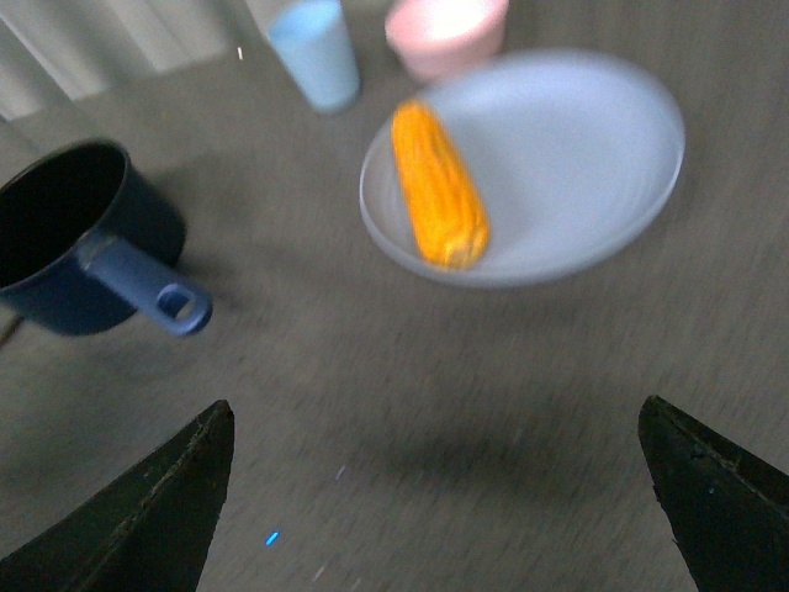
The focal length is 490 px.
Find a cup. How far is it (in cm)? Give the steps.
Location: (308, 36)
Edges: (284, 65), (350, 47)
Size in pixels = √((350 - 284)² + (65 - 47)²) = 68 px
Real size ≈ 6.4 cm
Distance from the camera = focal length · real size / size in pixels = 490 · 6.4 / 68 = 46.1 cm
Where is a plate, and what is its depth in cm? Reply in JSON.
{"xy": [568, 136], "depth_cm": 36.3}
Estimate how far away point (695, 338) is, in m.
0.261
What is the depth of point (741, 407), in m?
0.237
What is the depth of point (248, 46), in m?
0.642
